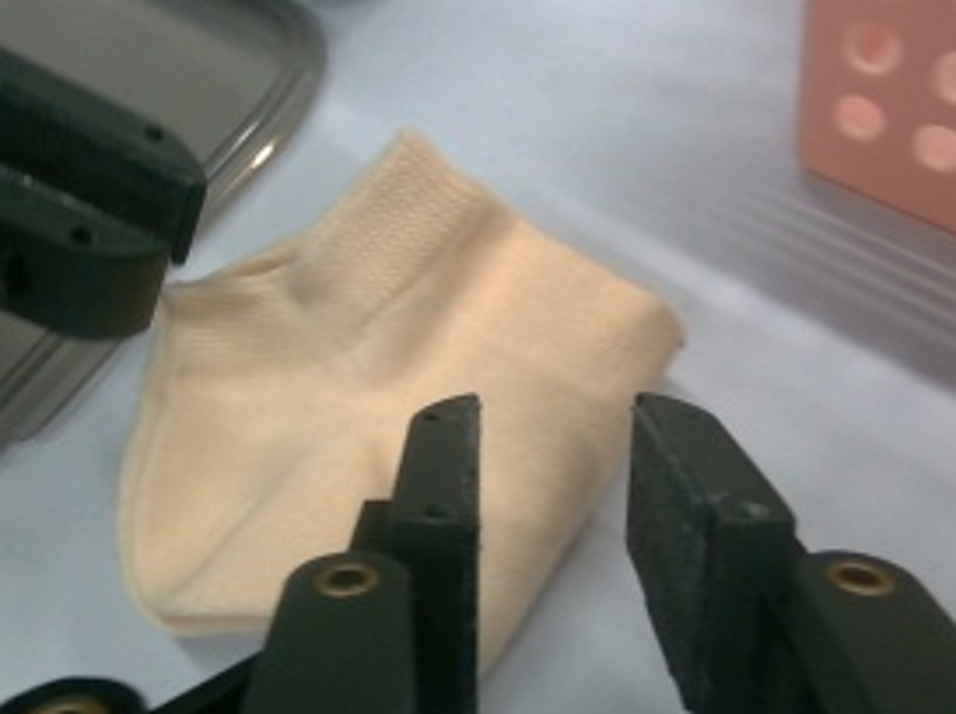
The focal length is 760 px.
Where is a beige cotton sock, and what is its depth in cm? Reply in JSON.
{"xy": [421, 306], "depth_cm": 15.0}
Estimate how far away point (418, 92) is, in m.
0.200
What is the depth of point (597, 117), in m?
0.182
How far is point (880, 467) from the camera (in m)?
0.134
